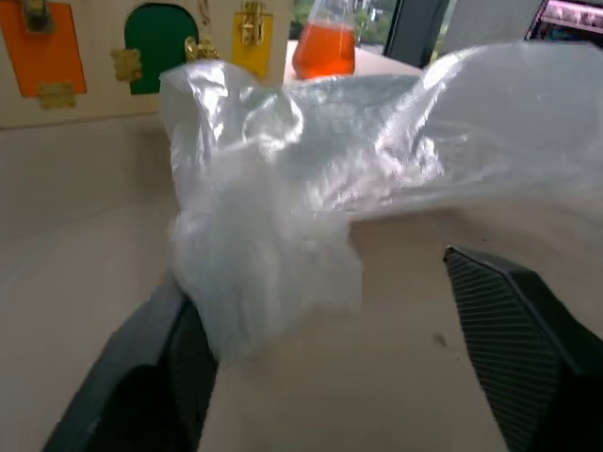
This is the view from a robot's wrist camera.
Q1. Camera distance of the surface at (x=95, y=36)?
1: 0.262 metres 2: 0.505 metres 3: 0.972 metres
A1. 1: 0.262 metres

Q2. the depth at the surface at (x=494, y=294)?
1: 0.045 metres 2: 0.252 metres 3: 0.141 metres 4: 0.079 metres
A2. 4: 0.079 metres

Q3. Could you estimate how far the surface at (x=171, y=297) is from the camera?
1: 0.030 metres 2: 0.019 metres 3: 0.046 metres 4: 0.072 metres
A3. 4: 0.072 metres

